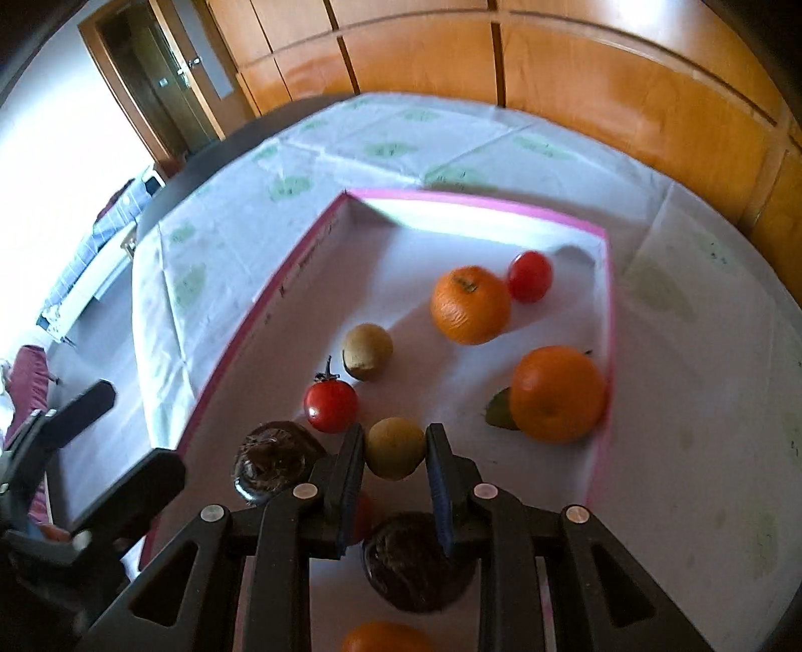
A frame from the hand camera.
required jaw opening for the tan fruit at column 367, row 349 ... 1.0 inches.
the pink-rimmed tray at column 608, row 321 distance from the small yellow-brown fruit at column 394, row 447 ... 4.5 inches.
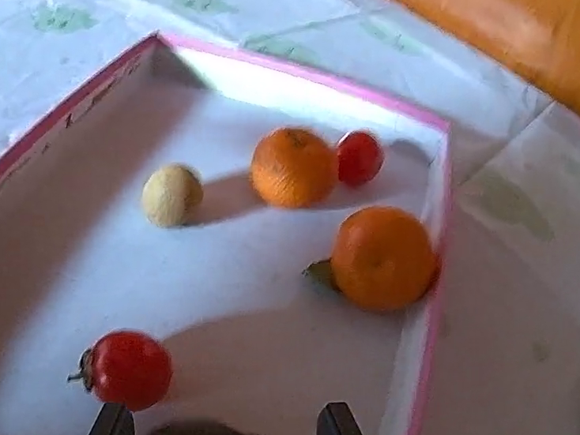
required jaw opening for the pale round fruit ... 0.9 inches.
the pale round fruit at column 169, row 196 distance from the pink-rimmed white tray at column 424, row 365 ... 4.7 inches.
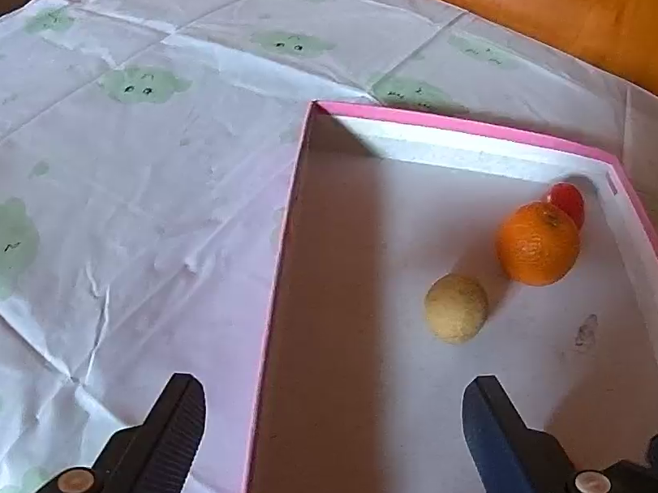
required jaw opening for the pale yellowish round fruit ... 1.0 inches.
